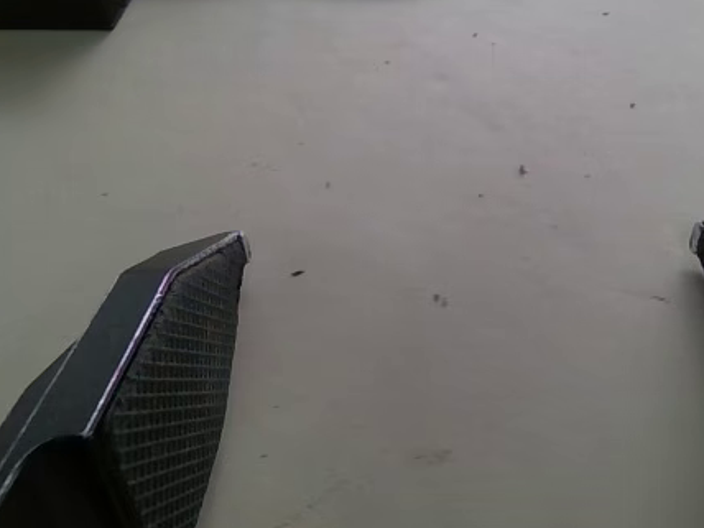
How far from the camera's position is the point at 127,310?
72 millimetres

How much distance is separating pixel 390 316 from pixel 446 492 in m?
0.028

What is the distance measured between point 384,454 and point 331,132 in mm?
65

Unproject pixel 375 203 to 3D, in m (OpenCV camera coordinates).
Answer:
(0.004, -0.011, 0.117)

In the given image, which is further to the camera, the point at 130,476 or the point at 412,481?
the point at 412,481

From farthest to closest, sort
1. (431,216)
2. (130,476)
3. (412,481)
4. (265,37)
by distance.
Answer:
(265,37) > (431,216) > (412,481) > (130,476)

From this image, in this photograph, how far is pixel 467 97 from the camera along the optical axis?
13.1cm

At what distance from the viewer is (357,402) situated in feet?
0.316

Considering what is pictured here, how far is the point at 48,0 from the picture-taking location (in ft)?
0.498

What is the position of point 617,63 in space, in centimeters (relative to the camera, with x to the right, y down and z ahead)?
(5.7, -4.3, 13.3)

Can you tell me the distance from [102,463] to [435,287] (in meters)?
0.060

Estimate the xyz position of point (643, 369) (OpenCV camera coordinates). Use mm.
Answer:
(44, 16, 96)

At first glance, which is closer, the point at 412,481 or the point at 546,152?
the point at 412,481

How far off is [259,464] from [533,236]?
5.8 cm

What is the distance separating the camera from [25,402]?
63 millimetres

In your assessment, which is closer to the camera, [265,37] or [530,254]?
[530,254]

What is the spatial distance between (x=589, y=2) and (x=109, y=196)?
0.114m

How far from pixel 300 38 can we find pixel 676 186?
8.7cm

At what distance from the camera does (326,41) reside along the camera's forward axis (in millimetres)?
145

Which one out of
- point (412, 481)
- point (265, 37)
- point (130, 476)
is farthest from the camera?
point (265, 37)

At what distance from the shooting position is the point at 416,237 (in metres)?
0.113

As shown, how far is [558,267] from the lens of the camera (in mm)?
107

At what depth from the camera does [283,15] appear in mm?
152
